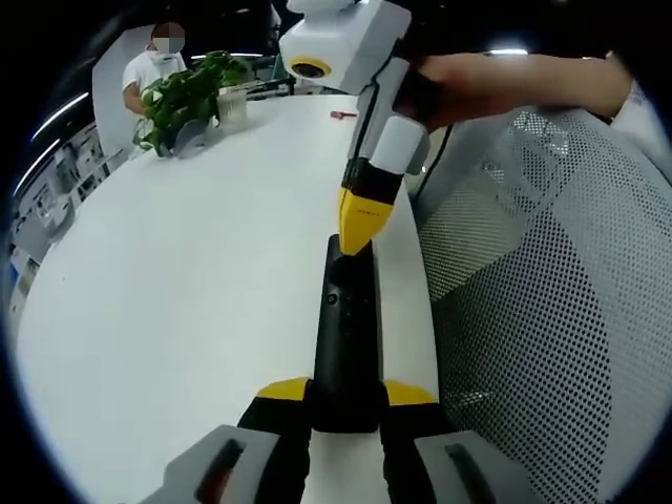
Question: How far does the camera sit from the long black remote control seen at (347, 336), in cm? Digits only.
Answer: 13.7

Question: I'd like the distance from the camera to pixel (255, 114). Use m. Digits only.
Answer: 0.649

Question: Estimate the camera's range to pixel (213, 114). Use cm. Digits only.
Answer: 41.0

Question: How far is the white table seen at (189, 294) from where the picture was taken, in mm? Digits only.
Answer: 157

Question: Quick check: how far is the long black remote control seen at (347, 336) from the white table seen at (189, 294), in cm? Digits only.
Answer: 14.1

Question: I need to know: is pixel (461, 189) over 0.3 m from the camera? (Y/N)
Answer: N

